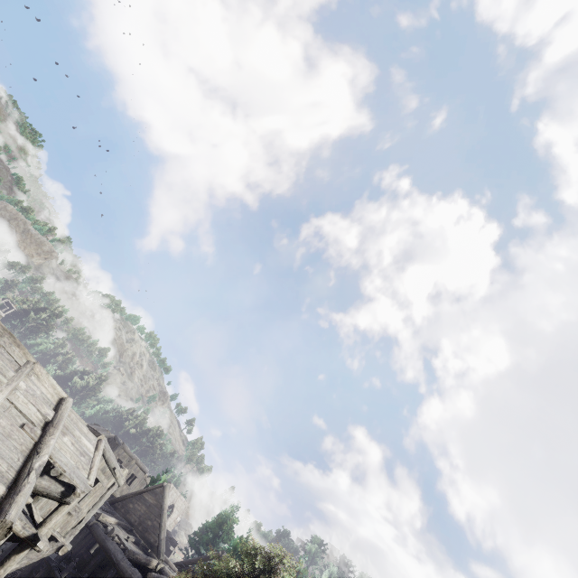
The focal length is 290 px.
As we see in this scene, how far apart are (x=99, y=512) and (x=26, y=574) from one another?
228 inches

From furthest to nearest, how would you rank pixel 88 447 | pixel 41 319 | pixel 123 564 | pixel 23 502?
pixel 41 319 → pixel 123 564 → pixel 88 447 → pixel 23 502

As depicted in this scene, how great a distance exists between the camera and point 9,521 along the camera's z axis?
6.97 metres

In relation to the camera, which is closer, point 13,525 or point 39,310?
point 13,525

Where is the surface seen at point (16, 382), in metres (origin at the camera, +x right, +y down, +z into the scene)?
(-9.57, 3.28, 10.16)

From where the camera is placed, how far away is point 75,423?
12133 millimetres

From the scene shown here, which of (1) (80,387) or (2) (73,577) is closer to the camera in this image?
(2) (73,577)

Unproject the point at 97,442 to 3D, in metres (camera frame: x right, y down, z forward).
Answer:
(-8.47, 6.79, 12.75)

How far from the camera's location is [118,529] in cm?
1808

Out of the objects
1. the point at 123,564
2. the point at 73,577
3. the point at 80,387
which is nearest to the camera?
the point at 123,564

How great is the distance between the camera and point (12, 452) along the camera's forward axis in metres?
8.53

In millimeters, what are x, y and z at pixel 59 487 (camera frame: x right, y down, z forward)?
(-8015, 6913, 10078)

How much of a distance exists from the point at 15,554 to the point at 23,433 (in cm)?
383

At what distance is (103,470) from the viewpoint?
43.2 ft

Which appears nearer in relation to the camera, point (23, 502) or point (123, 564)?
point (23, 502)

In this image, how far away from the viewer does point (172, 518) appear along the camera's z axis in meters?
46.3

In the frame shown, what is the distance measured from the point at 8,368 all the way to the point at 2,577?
6354 millimetres

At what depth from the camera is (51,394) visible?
1173 cm

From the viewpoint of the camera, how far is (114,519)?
18.7 metres

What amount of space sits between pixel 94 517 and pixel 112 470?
9.12 meters

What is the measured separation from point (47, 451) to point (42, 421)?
5.40 feet

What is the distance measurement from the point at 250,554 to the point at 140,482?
2151 centimetres

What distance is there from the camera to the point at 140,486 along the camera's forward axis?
32062 millimetres
